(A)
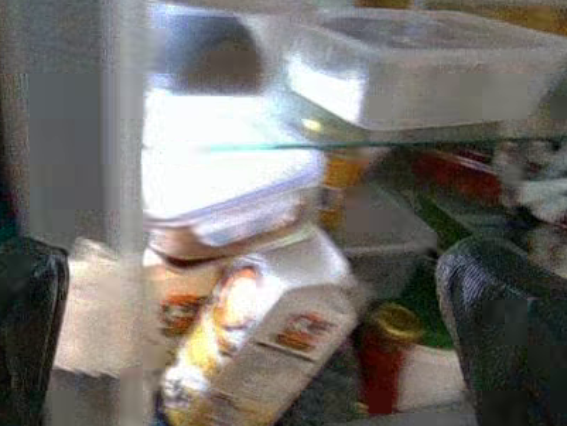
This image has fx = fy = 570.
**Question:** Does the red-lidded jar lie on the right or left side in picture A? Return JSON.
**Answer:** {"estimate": "right"}

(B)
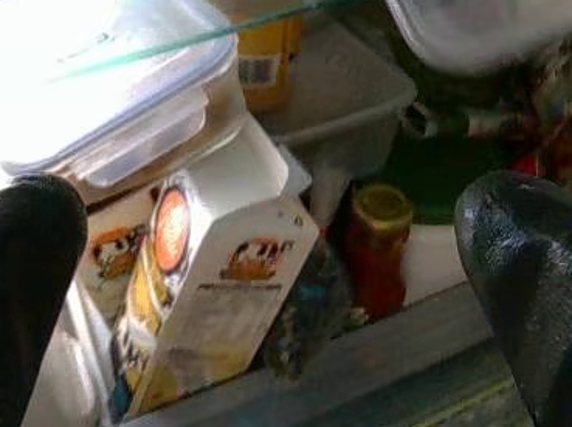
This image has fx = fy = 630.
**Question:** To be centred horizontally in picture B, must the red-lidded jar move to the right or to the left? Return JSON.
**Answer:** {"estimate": "left"}

